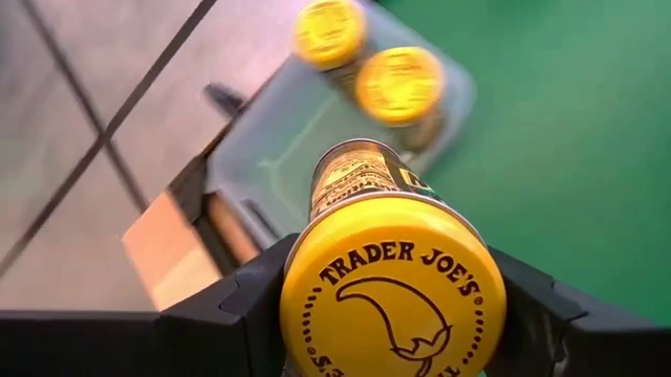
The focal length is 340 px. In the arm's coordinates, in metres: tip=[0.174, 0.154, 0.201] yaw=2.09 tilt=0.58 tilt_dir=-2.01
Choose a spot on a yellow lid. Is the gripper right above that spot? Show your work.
Yellow lid: at (392, 303)
Where the gripper would land: (369, 251)
Error right in the image: about 0.015 m
Error up in the image: about -0.008 m
Image right, in the arm's axes = (cos(yaw), sin(yaw)) = (cos(2.09), sin(2.09)) = (-0.496, 0.868)
Image up, in the arm's axes = (-sin(yaw), cos(yaw)) = (-0.868, -0.496)
Move = error right * image right + error up * image up = 0.015 * (-0.496, 0.868) + (-0.008) * (-0.868, -0.496) = (0.000, 0.017) m
Goal = tip + move = (0.174, 0.154) + (0.000, 0.017) = (0.174, 0.171) m
Length of the move = sqrt(0.000^2 + 0.017^2) = 0.017 m
Lined up (within 0.02 m)? 0.017 < 0.02, so yes
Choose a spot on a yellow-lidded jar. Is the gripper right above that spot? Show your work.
Yellow-lidded jar: at (402, 79)
Where the gripper would land: (369, 251)
Error right in the image: about -0.004 m
Error up in the image: about 0.101 m
Image right, in the arm's axes = (cos(yaw), sin(yaw)) = (cos(2.09), sin(2.09)) = (-0.496, 0.868)
Image up, in the arm's axes = (-sin(yaw), cos(yaw)) = (-0.868, -0.496)
Move = error right * image right + error up * image up = -0.004 * (-0.496, 0.868) + 0.101 * (-0.868, -0.496) = (-0.086, -0.054) m
Goal = tip + move = (0.174, 0.154) + (-0.086, -0.054) = (0.088, 0.100) m
Length of the move = sqrt((-0.086)^2 + (-0.054)^2) = 0.102 m
Lined up (within 0.02 m)? 0.102 >= 0.02, so no
